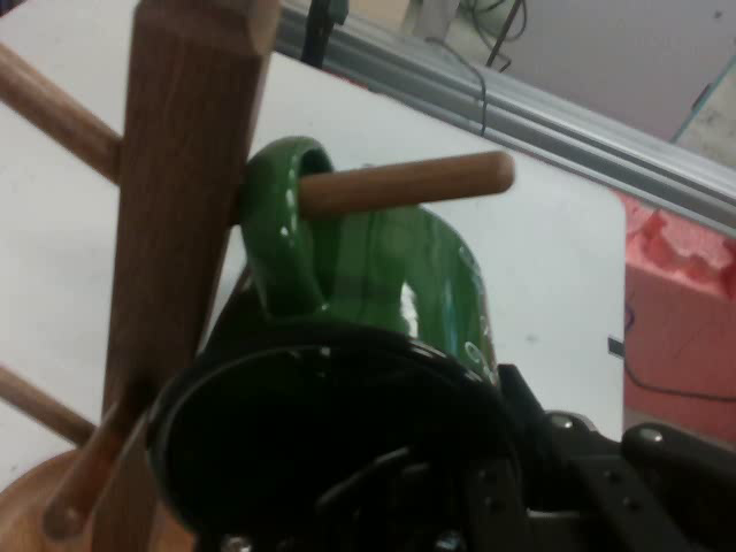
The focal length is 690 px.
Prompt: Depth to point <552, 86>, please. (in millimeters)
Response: 1053 millimeters

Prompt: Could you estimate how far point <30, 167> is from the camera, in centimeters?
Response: 51.6 centimeters

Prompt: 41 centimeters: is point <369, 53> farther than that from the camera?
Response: yes

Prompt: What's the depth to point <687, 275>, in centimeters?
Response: 109.4 centimeters

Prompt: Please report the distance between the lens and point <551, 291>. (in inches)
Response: 22.9 inches

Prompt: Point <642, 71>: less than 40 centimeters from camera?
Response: no

